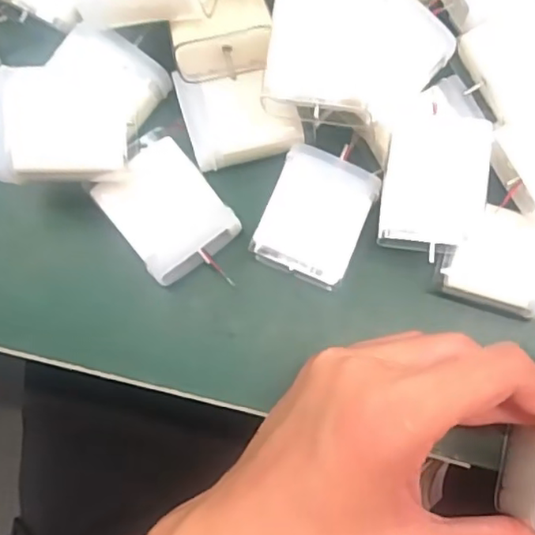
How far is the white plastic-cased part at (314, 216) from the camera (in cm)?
26.0
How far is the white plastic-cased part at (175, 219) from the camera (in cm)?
25.5
